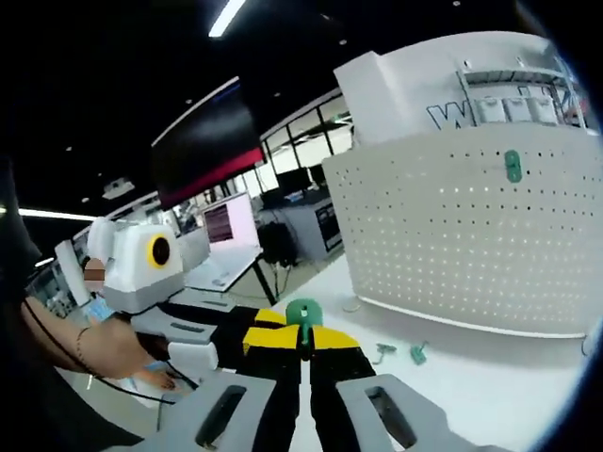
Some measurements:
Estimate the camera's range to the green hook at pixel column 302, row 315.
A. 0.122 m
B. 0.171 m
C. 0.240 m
A.
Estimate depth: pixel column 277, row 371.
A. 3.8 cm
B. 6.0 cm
B.
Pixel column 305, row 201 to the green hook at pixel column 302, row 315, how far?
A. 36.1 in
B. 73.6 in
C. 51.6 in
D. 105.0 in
D.
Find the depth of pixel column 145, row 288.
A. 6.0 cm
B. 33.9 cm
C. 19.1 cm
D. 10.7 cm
D.
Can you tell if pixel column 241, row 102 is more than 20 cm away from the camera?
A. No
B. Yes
B.
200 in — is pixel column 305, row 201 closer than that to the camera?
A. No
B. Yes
B.
